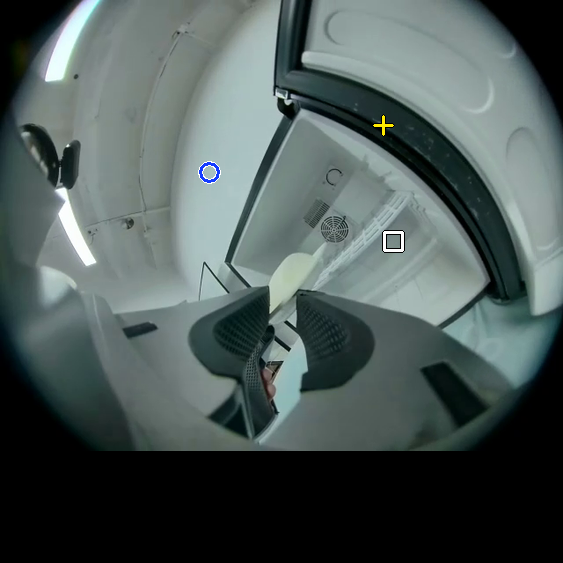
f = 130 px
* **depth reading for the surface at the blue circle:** 104.9 cm.
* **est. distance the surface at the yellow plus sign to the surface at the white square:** 34.7 cm.
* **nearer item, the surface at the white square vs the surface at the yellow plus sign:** The surface at the yellow plus sign.
